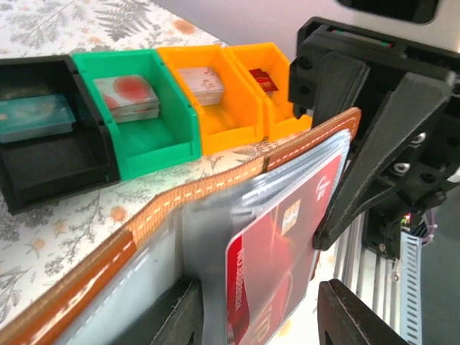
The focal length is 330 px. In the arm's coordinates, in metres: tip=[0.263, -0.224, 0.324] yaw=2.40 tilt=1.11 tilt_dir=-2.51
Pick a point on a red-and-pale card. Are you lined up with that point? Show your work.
Red-and-pale card: pixel (270, 253)
Where the gripper would land, going straight down: (257, 300)
Offset right in the image ≈ 0.000 m
Offset up in the image ≈ 0.011 m
Image right, in the arm's axes = (cos(yaw), sin(yaw)) = (cos(2.40), sin(2.40)) = (-0.737, 0.675)
Image up, in the arm's axes = (-sin(yaw), cos(yaw)) = (-0.675, -0.737)
Move = offset right × image right + offset up × image up = 0.000 × (-0.737, 0.675) + 0.011 × (-0.675, -0.737) = (-0.007, -0.008) m
New position = tip + move = (0.263, -0.224) + (-0.007, -0.008) = (0.256, -0.232) m
Distance to move = √((-0.007)² + (-0.008)²) = 0.011 m
Lined up (within 0.02 m)? 0.011 < 0.02, so yes
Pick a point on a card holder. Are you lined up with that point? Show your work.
Card holder: pixel (29, 334)
Where the gripper would land, going straight down: (257, 300)
Offset right in the image ≈ -0.050 m
Offset up in the image ≈ -0.018 m
Image right, in the arm's axes = (cos(yaw), sin(yaw)) = (cos(2.40), sin(2.40)) = (-0.737, 0.675)
Image up, in the arm's axes = (-sin(yaw), cos(yaw)) = (-0.675, -0.737)
Move = offset right × image right + offset up × image up = -0.050 × (-0.737, 0.675) + (-0.018) × (-0.675, -0.737) = (0.049, -0.020) m
New position = tip + move = (0.263, -0.224) + (0.049, -0.020) = (0.312, -0.244) m
Distance to move = √(0.049² + (-0.020)²) = 0.053 m
Lined up (within 0.02 m)? 0.053 ≥ 0.02, so no
